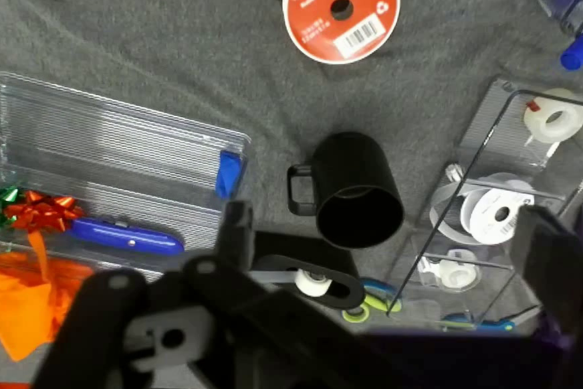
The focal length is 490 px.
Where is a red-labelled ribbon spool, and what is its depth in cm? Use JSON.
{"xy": [340, 33], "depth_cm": 43.4}
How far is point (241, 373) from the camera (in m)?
0.098
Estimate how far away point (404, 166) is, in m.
0.560
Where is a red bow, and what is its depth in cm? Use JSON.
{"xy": [43, 211], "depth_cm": 48.7}
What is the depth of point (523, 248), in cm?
15.6
